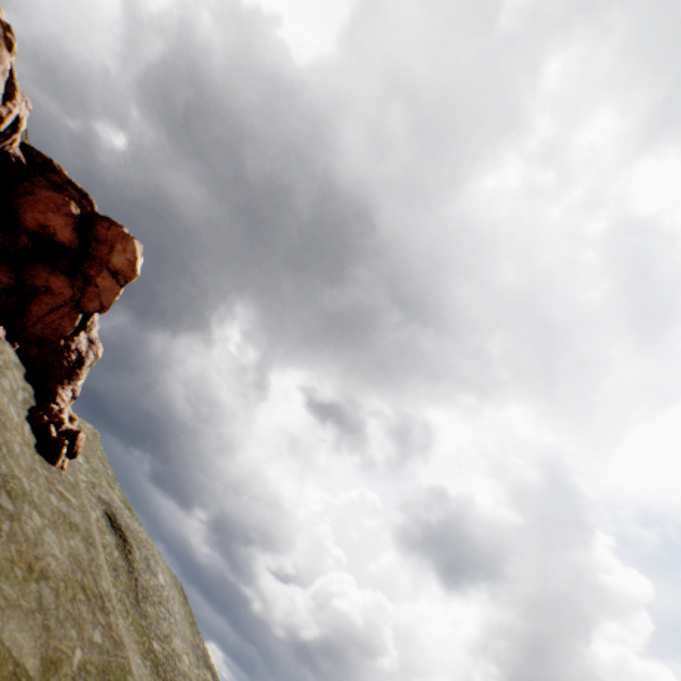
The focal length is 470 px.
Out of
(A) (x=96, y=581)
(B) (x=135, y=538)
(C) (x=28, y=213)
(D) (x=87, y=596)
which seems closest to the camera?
(D) (x=87, y=596)

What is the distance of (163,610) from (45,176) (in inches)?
1434

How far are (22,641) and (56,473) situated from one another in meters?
9.32

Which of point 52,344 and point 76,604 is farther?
point 52,344

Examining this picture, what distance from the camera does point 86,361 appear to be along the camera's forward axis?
2645 cm

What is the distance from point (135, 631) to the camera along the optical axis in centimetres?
3180

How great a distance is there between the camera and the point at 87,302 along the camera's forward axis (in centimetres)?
2428

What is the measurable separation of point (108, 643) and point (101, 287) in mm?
16598

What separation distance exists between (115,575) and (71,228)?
26960 mm

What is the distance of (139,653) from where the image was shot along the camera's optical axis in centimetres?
3028

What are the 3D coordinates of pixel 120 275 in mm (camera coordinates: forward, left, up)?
(25066, 11664, 3241)

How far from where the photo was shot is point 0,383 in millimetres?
19429

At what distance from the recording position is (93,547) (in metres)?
20.5

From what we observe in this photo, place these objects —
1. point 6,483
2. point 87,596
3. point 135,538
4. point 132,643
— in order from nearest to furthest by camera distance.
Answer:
point 6,483 → point 87,596 → point 132,643 → point 135,538

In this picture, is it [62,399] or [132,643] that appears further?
[132,643]

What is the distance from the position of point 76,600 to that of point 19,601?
11.3 feet

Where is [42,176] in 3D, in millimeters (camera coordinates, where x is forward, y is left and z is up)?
(24742, 15298, 8159)

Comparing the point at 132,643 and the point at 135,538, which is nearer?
the point at 132,643

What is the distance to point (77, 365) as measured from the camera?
25.8 meters

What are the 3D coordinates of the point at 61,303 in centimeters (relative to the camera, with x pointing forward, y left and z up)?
(2338, 1390, 167)

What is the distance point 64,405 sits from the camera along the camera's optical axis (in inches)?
954

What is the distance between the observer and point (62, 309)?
2362 cm

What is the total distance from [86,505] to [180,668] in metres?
21.0
